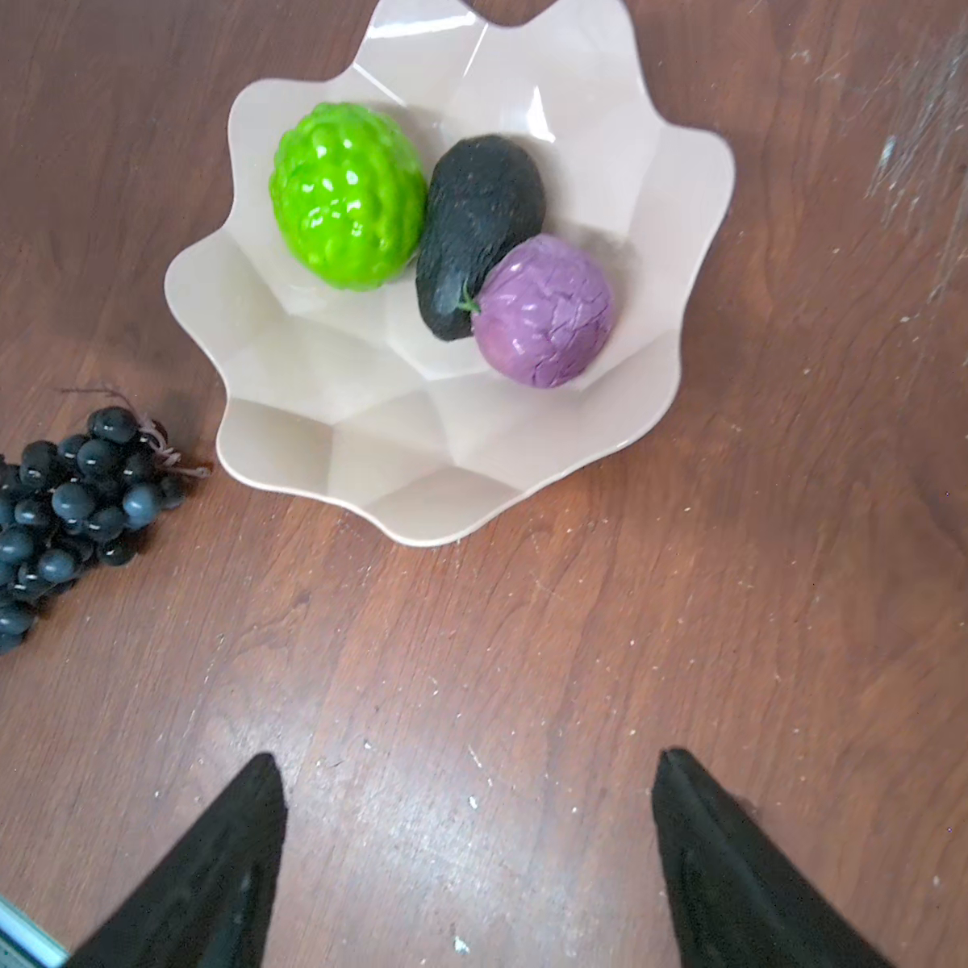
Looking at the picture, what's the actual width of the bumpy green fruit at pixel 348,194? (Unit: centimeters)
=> Roughly 7.0 centimetres.
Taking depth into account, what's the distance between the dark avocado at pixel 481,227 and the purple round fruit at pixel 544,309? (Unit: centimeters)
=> Roughly 5.5 centimetres.
